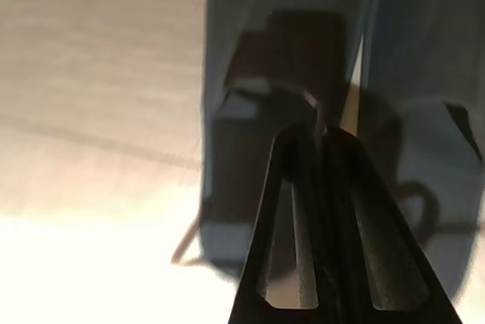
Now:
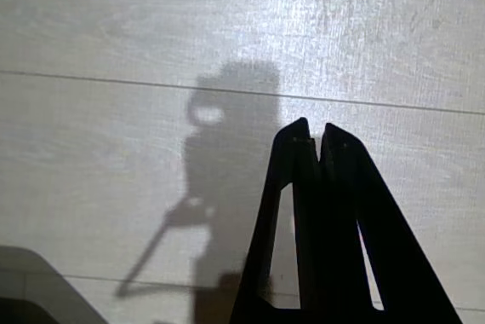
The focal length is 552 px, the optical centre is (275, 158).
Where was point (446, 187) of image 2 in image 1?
out of view
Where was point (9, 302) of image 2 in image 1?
out of view
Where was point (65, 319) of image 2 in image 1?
out of view
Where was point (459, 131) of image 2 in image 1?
out of view
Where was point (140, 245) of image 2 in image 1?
out of view
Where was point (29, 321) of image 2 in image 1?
out of view
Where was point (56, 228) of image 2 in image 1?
out of view
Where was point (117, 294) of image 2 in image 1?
out of view
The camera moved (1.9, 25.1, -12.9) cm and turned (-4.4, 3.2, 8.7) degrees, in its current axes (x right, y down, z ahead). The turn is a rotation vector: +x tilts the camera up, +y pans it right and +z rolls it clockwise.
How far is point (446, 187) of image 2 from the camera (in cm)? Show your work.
In image 1: out of view, so can't triangulate
Depth by eye ≈ 54.0 cm
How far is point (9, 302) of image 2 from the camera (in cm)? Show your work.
In image 1: out of view, so can't triangulate
Depth by eye ≈ 54.8 cm
